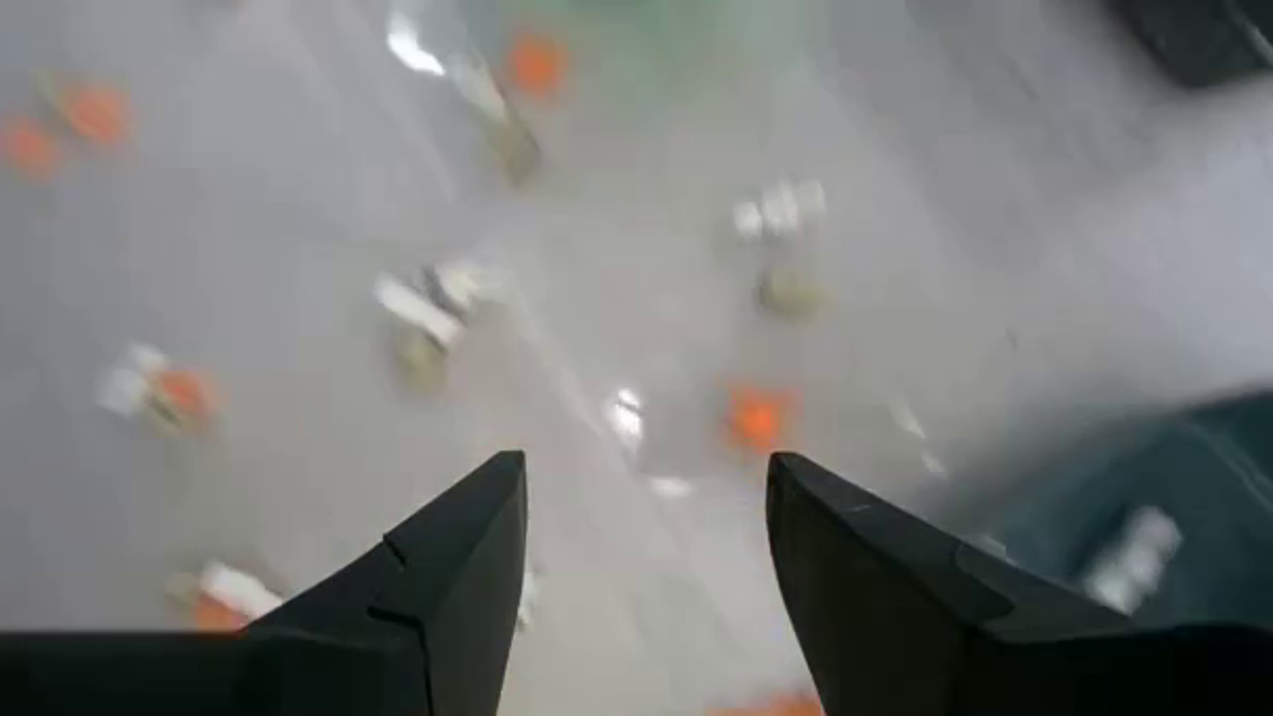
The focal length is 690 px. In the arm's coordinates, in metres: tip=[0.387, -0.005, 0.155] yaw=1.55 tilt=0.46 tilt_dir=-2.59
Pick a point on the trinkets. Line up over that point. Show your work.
Trinkets: pixel (758, 418)
Where the gripper would land: (734, 434)
Offset right in the image ≈ 0.009 m
Offset up in the image ≈ 0.006 m
Image right, in the arm's axes = (cos(yaw), sin(yaw)) = (cos(1.55), sin(1.55)) = (0.021, 1.000)
Image up, in the arm's axes = (-sin(yaw), cos(yaw)) = (-1.000, 0.021)
Move = offset right * image right + offset up * image up = 0.009 * (0.021, 1.000) + 0.006 * (-1.000, 0.021) = (-0.006, 0.009) m
New position = tip + move = (0.387, -0.005) + (-0.006, 0.009) = (0.381, 0.004) m
Distance to move = sqrt((-0.006)^2 + 0.009^2) = 0.011 m
Lined up to begin with (within 0.02 m)? 0.011 < 0.02, so yes
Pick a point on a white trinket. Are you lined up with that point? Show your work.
White trinket: pixel (1133, 552)
Where the gripper would land: (734, 434)
Offset right in the image ≈ 0.131 m
Offset up in the image ≈ -0.037 m
Image right, in the arm's axes = (cos(yaw), sin(yaw)) = (cos(1.55), sin(1.55)) = (0.021, 1.000)
Image up, in the arm's axes = (-sin(yaw), cos(yaw)) = (-1.000, 0.021)
Move = offset right * image right + offset up * image up = 0.131 * (0.021, 1.000) + (-0.037) * (-1.000, 0.021) = (0.040, 0.130) m
New position = tip + move = (0.387, -0.005) + (0.040, 0.130) = (0.427, 0.125) m
Distance to move = sqrt(0.040^2 + 0.130^2) = 0.136 m
Lined up (within 0.02 m)? 0.136 >= 0.02, so no
